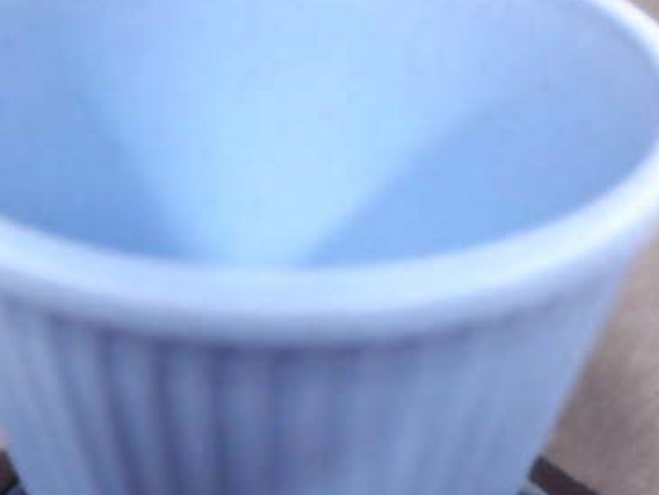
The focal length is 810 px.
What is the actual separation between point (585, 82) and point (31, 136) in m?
0.065

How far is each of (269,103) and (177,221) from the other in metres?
0.023

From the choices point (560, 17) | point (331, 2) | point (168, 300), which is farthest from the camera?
point (331, 2)

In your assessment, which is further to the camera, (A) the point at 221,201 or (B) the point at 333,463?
(A) the point at 221,201

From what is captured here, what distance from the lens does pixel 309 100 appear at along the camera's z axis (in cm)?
11.9

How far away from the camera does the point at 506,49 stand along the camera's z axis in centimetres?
10.1

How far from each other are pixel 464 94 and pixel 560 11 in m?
0.017

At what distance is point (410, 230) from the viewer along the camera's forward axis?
0.389 ft

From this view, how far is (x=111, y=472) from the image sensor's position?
0.067 meters

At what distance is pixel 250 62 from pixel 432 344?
0.235 feet

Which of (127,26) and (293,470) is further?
(127,26)

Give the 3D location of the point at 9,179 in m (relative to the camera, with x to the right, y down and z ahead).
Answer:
(-0.039, -0.008, 0.097)

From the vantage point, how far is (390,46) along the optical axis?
11.2cm

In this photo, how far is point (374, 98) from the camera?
4.57 inches

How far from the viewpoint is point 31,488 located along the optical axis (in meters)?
0.081

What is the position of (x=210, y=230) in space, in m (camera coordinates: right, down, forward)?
(-0.019, -0.003, 0.126)

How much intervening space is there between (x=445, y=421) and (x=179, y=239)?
0.071 meters

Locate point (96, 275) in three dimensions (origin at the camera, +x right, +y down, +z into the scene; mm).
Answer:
(-15, 2, 53)

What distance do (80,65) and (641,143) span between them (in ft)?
0.226

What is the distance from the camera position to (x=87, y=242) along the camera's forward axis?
0.113 m

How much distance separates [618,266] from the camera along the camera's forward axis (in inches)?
2.57

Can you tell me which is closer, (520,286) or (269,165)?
(520,286)

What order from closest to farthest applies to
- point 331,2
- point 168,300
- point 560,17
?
point 168,300, point 560,17, point 331,2
